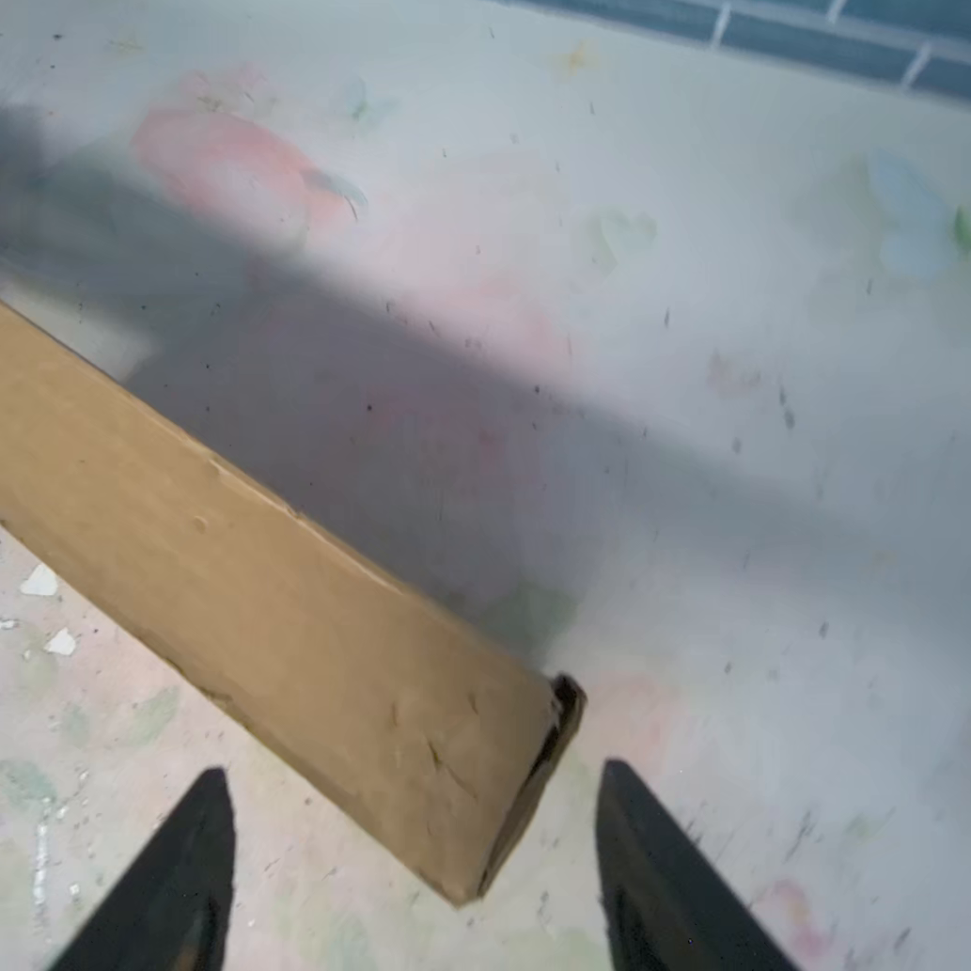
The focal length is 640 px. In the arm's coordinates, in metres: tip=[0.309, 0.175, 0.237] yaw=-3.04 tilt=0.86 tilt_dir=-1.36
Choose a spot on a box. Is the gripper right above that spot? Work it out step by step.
Box: pixel (423, 729)
Going straight down, the gripper lands at: (430, 763)
Gap right in the picture ≈ -0.001 m
Gap up in the picture ≈ 0.007 m
Picture right, in the arm's axes = (cos(yaw), sin(yaw)) = (cos(-3.04), sin(-3.04)) = (-0.995, -0.101)
Picture up, in the arm's axes = (-sin(yaw), cos(yaw)) = (0.101, -0.995)
Move = gap right × picture right + gap up × picture up = -0.001 × (-0.995, -0.101) + 0.007 × (0.101, -0.995) = (0.002, -0.007) m
Goal = tip + move = (0.309, 0.175) + (0.002, -0.007) = (0.311, 0.168) m
Length of the move = √(0.002² + (-0.007)²) = 0.007 m
Lined up (within 0.02 m)? 0.007 < 0.02, so yes
